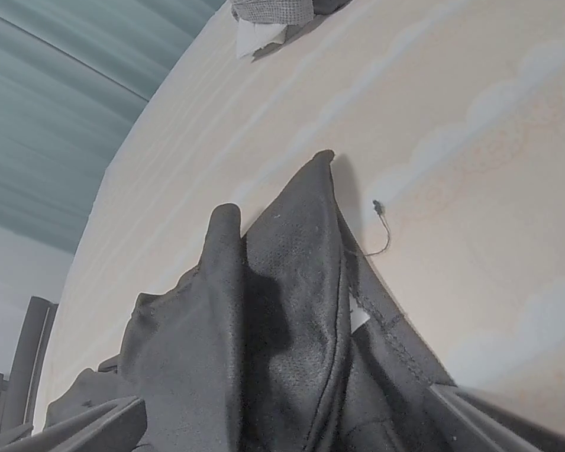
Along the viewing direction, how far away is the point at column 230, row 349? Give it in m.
0.11 m

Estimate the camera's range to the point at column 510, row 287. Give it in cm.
8 cm

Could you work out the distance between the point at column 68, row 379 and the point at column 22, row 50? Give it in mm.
1651 mm

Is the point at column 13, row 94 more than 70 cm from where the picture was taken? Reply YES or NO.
YES

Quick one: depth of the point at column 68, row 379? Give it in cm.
44 cm

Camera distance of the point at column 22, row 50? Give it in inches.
45 in

